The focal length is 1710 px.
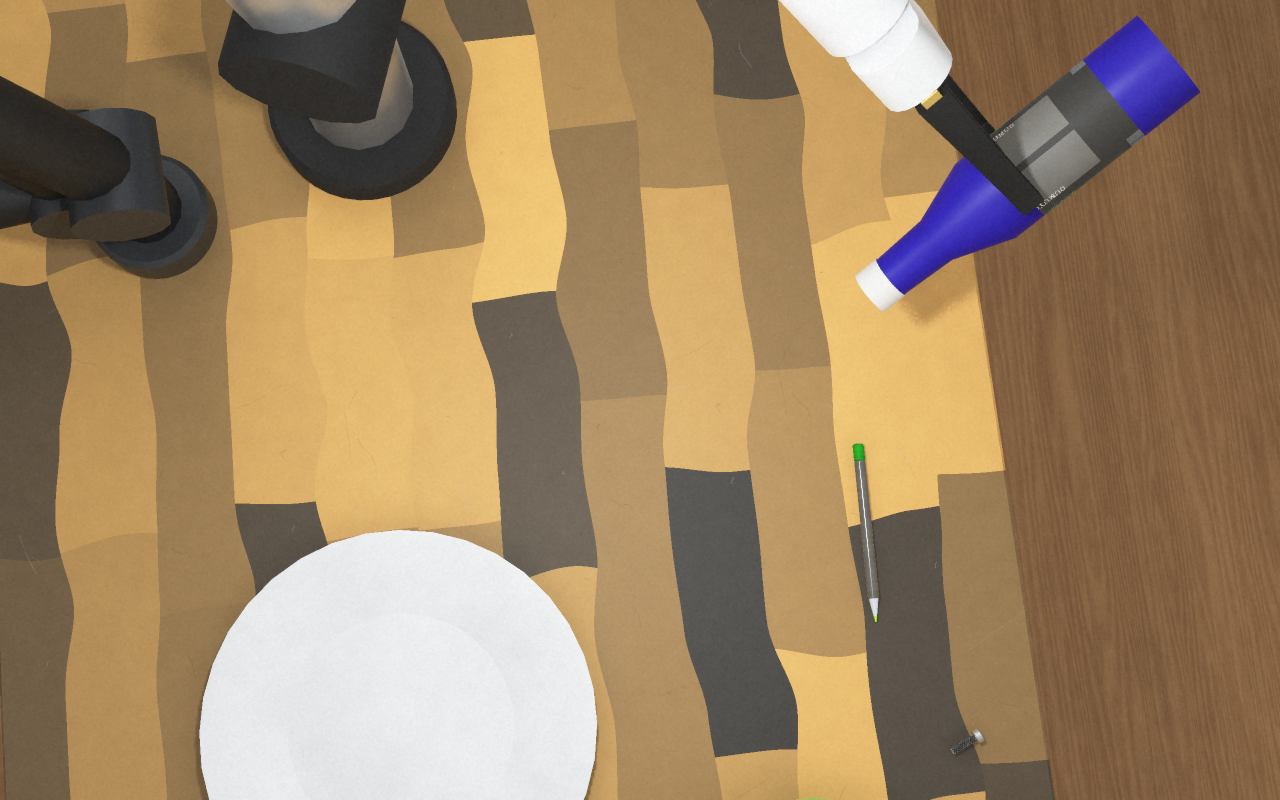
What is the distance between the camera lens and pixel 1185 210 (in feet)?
6.581

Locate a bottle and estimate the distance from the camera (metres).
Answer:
(1044, 154), 1.029 metres

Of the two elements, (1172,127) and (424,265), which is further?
(1172,127)

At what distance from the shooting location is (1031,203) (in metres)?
1.032

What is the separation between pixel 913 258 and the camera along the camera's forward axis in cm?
107.5

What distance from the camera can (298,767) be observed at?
1.143 meters

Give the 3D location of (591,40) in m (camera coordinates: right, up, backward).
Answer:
(-0.035, 0.260, -1.240)

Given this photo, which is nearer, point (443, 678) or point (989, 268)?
point (443, 678)

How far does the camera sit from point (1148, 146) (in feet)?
6.627

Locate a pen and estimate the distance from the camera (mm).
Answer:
(866, 527), 1169 mm

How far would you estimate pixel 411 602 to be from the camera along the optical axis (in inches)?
45.69

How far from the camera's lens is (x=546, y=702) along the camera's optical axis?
1.144 m

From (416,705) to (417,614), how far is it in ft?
0.199

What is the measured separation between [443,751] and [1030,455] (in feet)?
3.305

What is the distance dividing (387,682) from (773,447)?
1.010ft

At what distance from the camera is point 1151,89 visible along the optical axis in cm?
100.8

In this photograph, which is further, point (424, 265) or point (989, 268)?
point (989, 268)

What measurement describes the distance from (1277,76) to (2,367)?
1.511 m

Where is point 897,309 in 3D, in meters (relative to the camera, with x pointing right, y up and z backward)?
(0.181, 0.064, -1.205)
